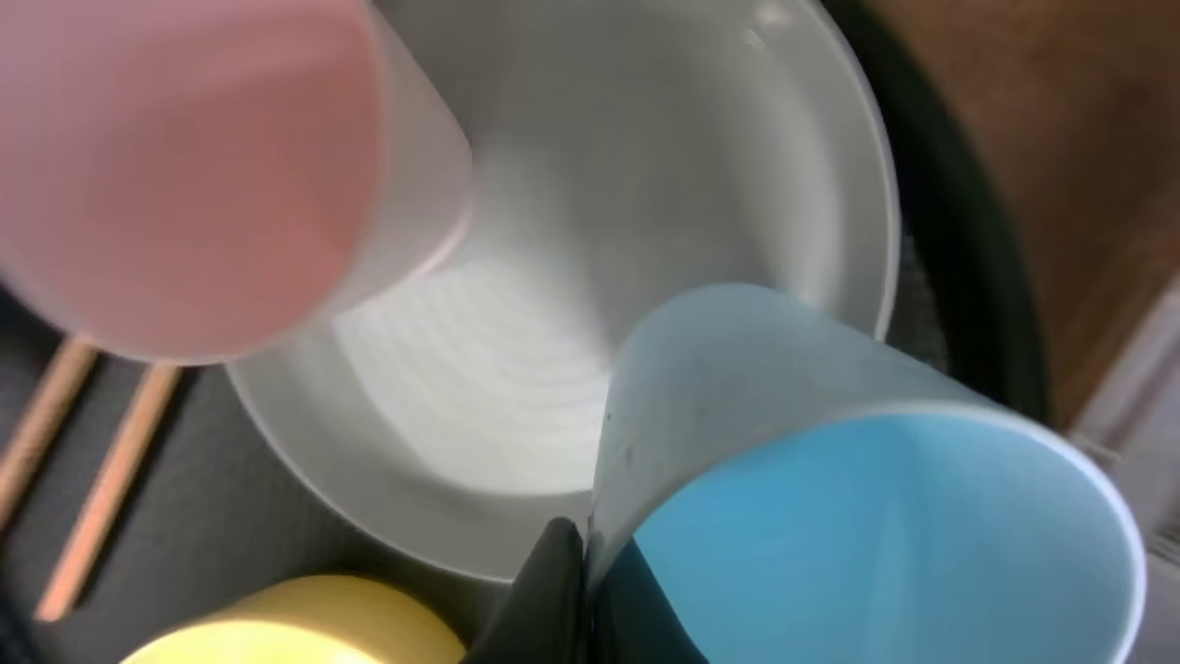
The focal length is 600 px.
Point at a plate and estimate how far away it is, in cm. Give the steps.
Location: (670, 120)
Endpoints: (256, 422), (840, 37)
Size in the image = √((840 - 256)² + (422 - 37)²) = 699 px
True size ≈ 18.8 cm
Distance = focal length × true size / size in the image = 600 × 18.8 / 699 = 16.1 cm
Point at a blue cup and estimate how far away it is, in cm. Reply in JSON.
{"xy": [871, 522], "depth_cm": 11.0}
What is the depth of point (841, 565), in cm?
11.1
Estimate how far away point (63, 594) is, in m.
0.20
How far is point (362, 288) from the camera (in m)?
0.11
